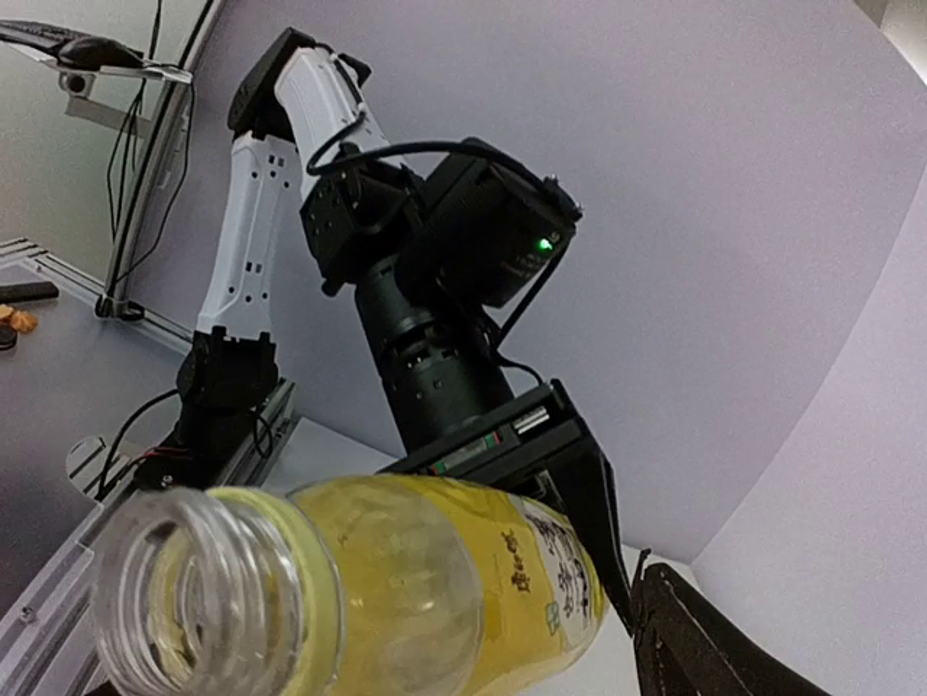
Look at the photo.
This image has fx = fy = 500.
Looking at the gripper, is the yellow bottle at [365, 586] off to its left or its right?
Left, no doubt.
